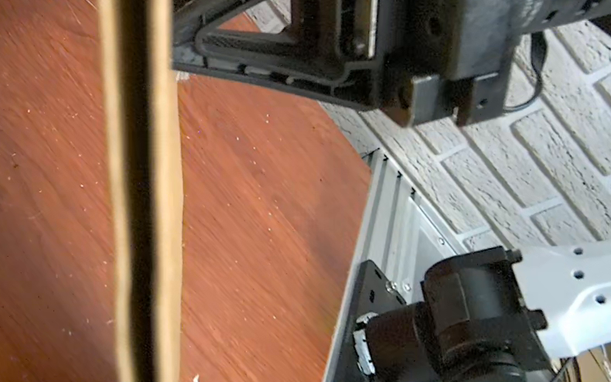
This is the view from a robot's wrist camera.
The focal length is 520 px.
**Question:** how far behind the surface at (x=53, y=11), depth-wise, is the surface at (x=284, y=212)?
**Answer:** 15.2 cm

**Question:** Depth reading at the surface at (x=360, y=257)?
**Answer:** 61.0 cm

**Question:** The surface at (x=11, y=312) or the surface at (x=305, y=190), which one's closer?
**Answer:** the surface at (x=11, y=312)

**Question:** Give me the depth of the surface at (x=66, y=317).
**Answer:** 29.9 cm

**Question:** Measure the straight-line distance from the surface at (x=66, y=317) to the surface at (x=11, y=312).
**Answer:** 3.5 cm

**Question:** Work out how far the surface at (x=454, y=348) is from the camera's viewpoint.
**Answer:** 46.0 cm

